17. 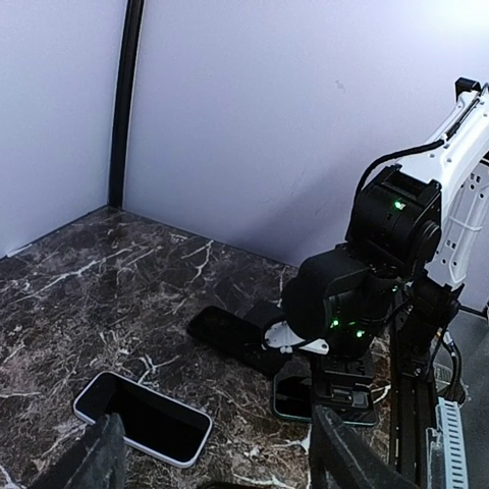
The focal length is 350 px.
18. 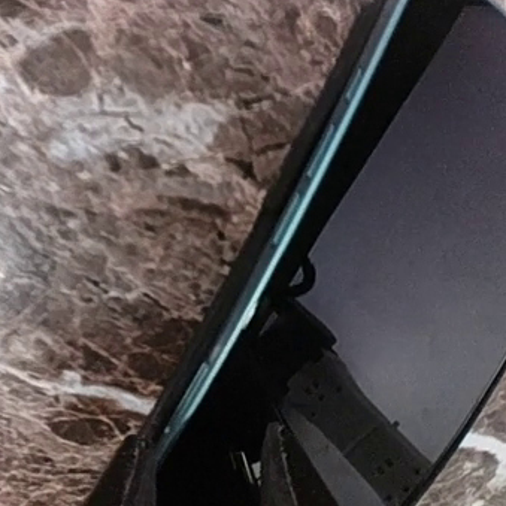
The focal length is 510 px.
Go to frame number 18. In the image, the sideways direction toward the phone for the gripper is right.
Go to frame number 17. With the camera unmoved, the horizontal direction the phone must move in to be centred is right.
